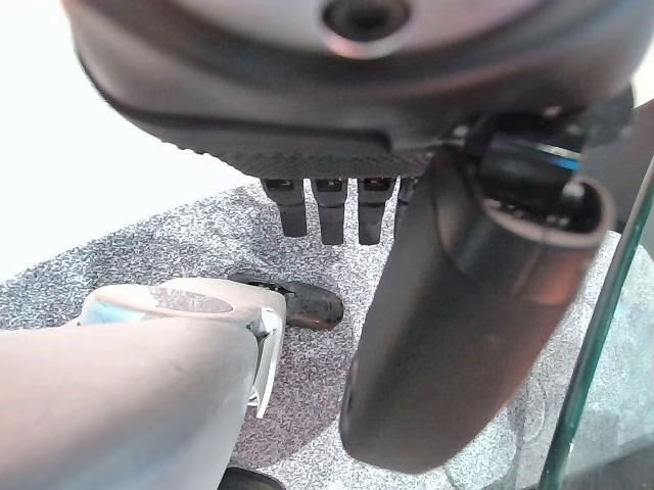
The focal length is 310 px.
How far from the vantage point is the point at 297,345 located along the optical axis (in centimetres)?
49.6

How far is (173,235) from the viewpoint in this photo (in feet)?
1.539

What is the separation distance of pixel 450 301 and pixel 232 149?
0.058m

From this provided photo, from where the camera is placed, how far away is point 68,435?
0.076m

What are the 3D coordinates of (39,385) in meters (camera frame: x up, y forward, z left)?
(-0.034, 0.082, 0.082)

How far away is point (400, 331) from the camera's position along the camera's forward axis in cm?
6.9

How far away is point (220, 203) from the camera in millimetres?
484

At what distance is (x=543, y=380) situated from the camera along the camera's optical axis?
58.9cm

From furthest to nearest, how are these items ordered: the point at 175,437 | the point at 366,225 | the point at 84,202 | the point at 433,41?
the point at 84,202 > the point at 366,225 > the point at 175,437 > the point at 433,41

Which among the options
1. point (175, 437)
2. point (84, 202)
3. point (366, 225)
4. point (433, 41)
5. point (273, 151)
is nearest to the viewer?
point (433, 41)

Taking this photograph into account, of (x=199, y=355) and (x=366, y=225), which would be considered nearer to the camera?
(x=199, y=355)

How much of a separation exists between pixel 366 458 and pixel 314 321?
38.5 cm

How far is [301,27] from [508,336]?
65 mm

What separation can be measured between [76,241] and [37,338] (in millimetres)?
451

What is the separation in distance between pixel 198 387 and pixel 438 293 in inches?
4.26

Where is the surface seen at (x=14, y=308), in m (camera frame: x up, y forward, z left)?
(-0.071, 0.419, 0.451)

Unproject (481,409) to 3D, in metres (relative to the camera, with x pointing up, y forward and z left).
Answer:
(-0.037, 0.075, -0.033)

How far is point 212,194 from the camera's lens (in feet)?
1.583

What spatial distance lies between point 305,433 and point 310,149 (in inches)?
20.54

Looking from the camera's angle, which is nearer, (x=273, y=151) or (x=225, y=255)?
(x=273, y=151)

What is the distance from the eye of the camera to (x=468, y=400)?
0.073 meters

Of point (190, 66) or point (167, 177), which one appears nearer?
point (190, 66)

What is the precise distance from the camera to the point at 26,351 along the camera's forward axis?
90 millimetres
